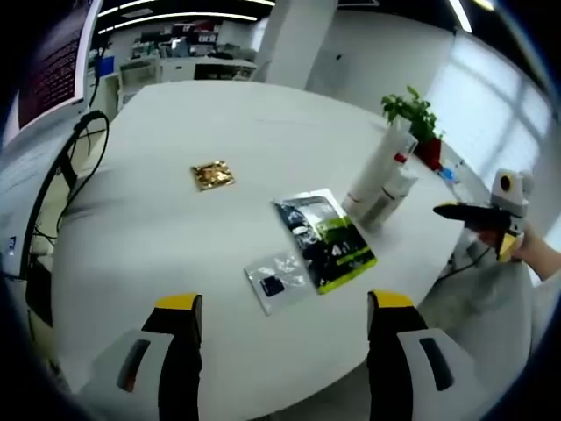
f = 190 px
What distance is the gold sachet at (213, 174) from the camera at?
A: 29 centimeters B: 15 centimeters C: 11 centimeters D: 21 centimeters
Answer: A: 29 centimeters
Please tell me the depth of the point at (387, 89) as seen from the camera.
A: 198 centimeters B: 429 centimeters
Answer: A: 198 centimeters
What's the camera's distance to the point at (197, 74)?
A: 199 centimeters B: 393 centimeters C: 779 centimeters
Answer: A: 199 centimeters
